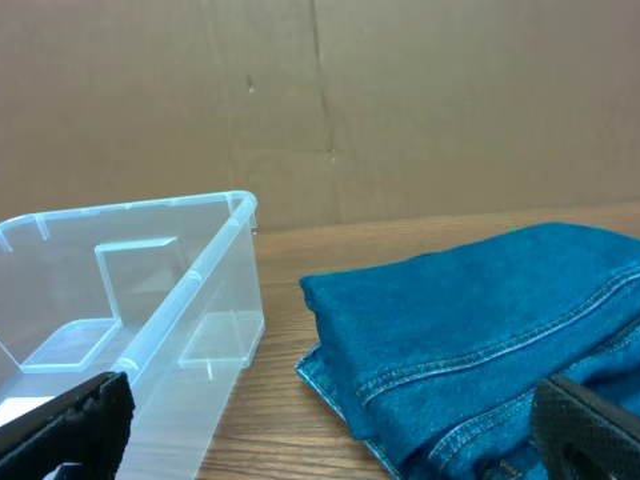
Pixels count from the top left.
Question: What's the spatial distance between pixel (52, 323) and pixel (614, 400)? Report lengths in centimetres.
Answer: Roughly 52.3 cm

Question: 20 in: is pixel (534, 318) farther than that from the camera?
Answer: No

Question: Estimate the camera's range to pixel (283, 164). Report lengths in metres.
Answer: Roughly 0.638 m

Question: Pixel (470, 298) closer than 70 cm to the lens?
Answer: Yes

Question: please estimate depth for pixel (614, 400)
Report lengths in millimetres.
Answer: Roughly 251 mm

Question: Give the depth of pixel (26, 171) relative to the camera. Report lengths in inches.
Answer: Roughly 28.1 in

